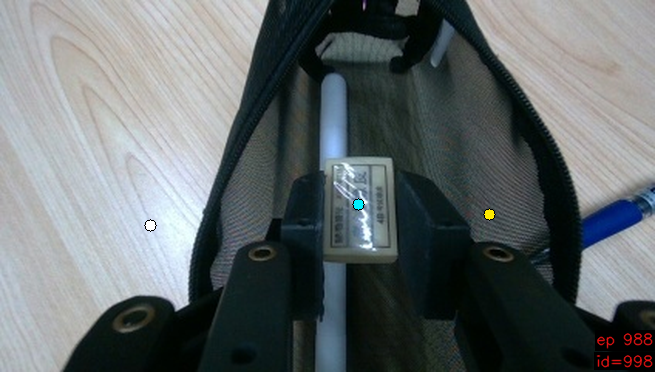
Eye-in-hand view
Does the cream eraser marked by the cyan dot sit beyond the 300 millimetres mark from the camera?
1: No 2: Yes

1

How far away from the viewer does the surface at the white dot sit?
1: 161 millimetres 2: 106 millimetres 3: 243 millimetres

1

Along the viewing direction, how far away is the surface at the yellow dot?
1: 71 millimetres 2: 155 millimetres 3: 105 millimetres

2

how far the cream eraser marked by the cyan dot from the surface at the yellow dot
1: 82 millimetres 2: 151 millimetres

1

